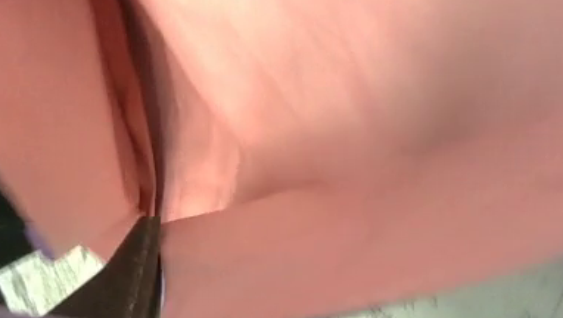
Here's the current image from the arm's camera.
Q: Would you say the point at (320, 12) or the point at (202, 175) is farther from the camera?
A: The point at (202, 175), by depth.
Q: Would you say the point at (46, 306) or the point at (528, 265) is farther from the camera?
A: The point at (46, 306), by depth.
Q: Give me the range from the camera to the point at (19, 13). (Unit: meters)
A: Somewhere near 0.152 m.
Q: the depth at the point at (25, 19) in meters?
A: 0.153 m from the camera.
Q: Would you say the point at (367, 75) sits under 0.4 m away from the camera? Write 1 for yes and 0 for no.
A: 1
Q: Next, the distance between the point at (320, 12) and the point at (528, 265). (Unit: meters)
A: I get 0.070 m.
